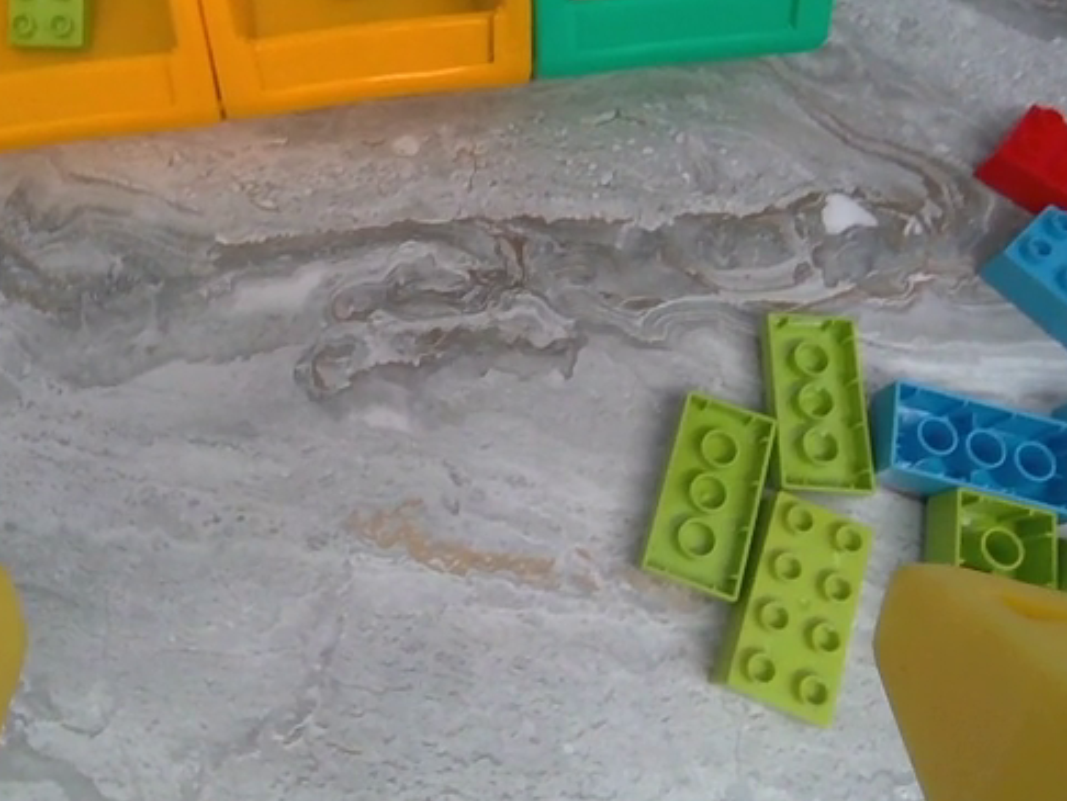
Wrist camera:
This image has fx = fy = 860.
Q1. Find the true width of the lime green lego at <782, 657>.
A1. Best guess: 3.4 cm.

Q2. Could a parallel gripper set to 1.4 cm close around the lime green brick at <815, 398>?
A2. No

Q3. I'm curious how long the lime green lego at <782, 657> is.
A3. Approximately 6.4 cm.

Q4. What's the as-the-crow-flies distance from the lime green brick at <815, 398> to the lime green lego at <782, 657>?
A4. 9.2 cm

